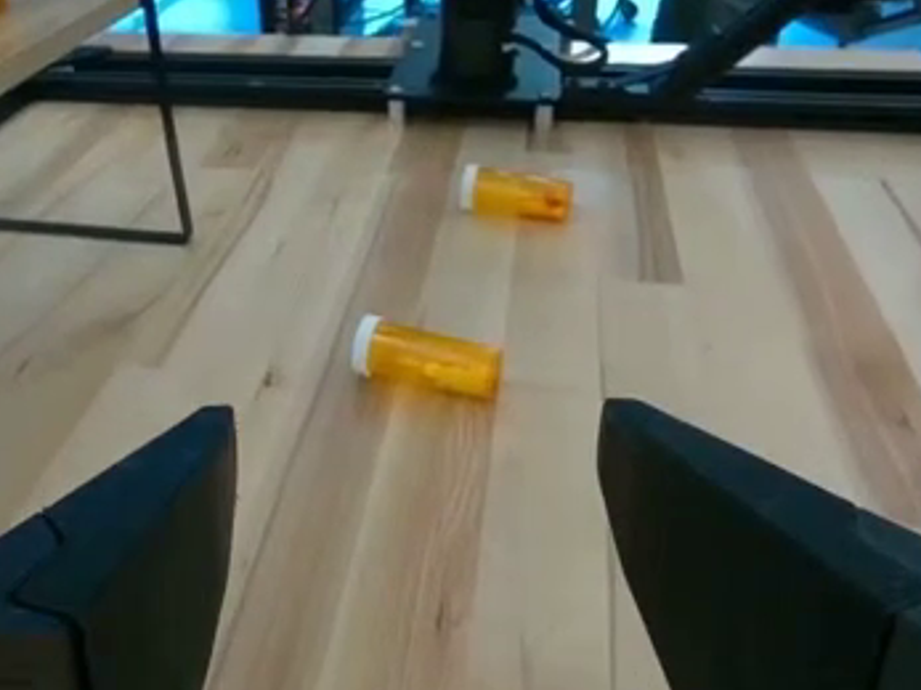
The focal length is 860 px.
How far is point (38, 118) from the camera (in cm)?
67.9
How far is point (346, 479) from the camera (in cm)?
33.6
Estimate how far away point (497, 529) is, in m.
0.312
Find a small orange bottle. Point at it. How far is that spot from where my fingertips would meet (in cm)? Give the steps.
Where the fingertips would meet: pixel (417, 442), depth ≈ 11.0 cm
Small orange bottle: pixel (410, 354), depth ≈ 37.4 cm
Ahead = object depth − fingertip depth = 37.4 − 11.0 = 26.4 cm
Right of the fingertips ≈ 2.1 cm
Down from the fingertips ≈ 0.8 cm
Straight-line distance = √(ahead² + right² + down²) = √(26.4² + 2.1² + 0.8²) = 26.5 cm
